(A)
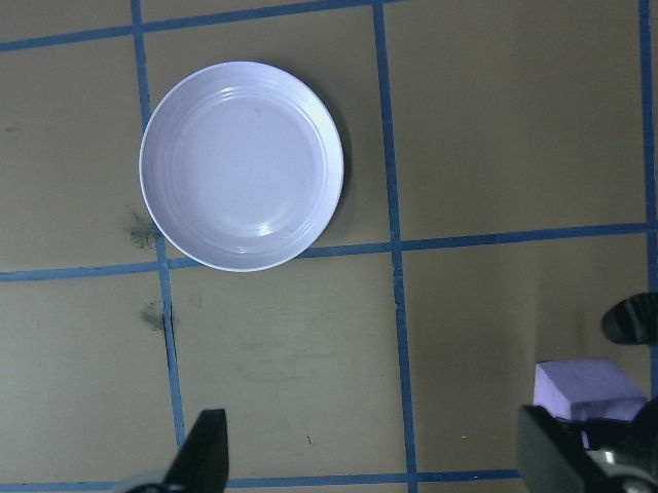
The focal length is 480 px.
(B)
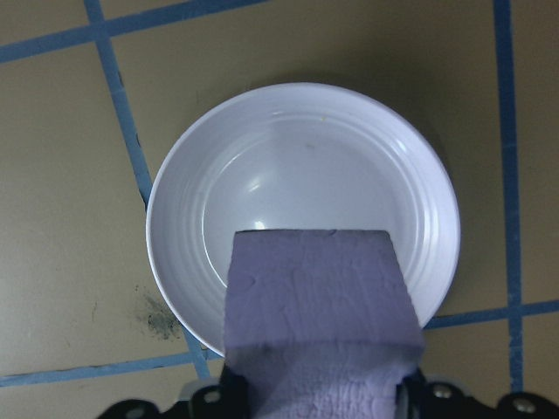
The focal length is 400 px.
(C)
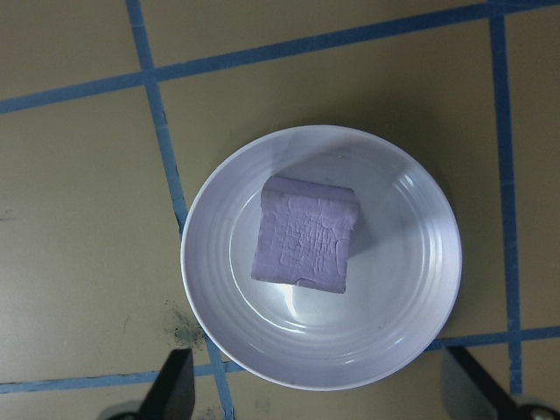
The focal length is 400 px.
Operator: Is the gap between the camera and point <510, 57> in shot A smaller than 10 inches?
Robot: no
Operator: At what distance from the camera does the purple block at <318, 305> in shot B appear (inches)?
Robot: 4.9
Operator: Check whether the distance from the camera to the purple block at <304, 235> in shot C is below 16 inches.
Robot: yes
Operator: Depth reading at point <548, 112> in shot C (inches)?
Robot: 10.9
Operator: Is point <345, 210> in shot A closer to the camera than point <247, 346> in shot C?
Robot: no
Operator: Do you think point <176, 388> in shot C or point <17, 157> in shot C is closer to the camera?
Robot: point <176, 388> in shot C
